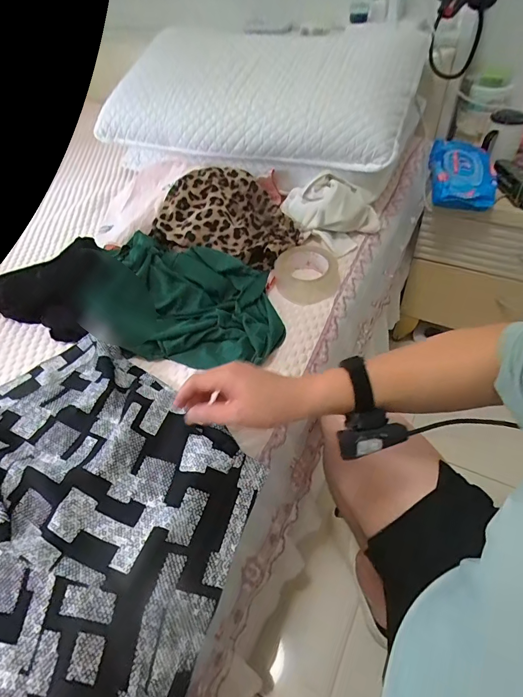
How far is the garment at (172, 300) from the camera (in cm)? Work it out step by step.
Edge pixels: (81, 288), (285, 335)
Physical size ≈ 34.2 cm
Size in pixels = √((285 - 81)² + (335 - 288)²) = 209 px
Focal length ≈ 390 px
Distance = focal length × physical size / size in pixels = 390 × 34.2 / 209 = 63.8 cm
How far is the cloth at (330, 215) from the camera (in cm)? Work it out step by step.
Edge pixels: (306, 184), (374, 233)
Physical size ≈ 16.4 cm
Size in pixels = √((374 - 306)² + (233 - 184)²) = 84 px
Distance = focal length × physical size / size in pixels = 390 × 16.4 / 84 = 76.1 cm
